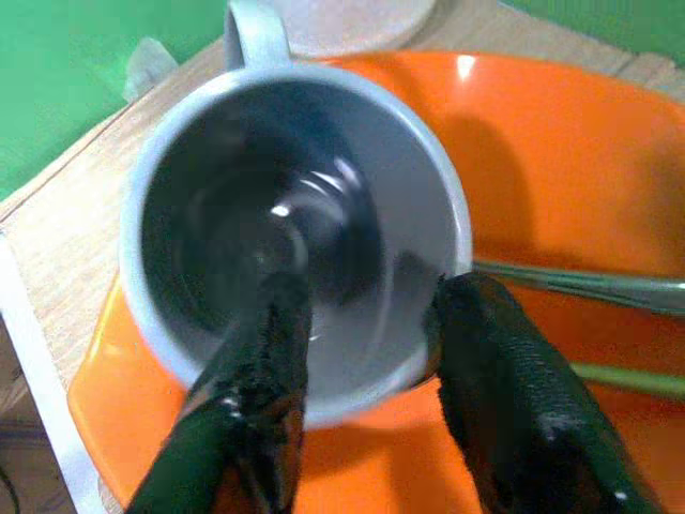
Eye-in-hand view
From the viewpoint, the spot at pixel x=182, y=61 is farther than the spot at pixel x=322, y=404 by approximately 19.1 centimeters.
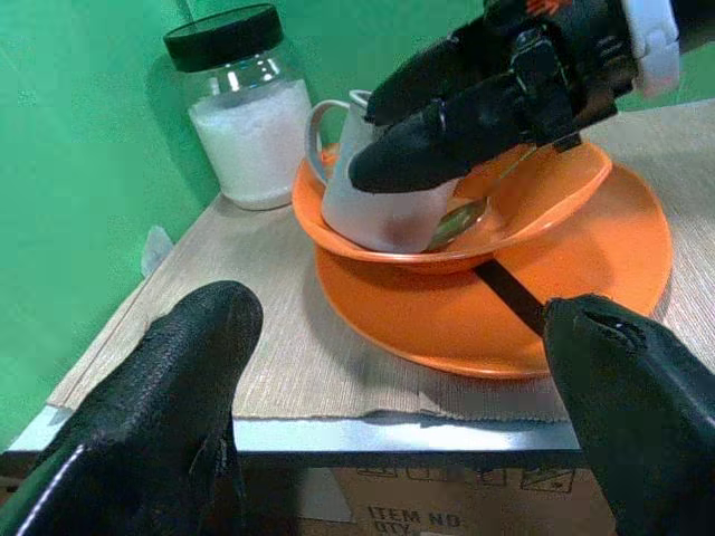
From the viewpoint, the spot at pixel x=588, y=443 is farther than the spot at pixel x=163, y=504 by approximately 2.0 centimeters.
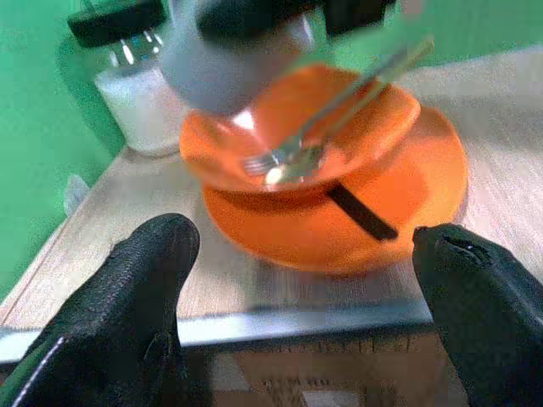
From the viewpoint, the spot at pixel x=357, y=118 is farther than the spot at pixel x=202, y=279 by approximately 4.5 centimeters.
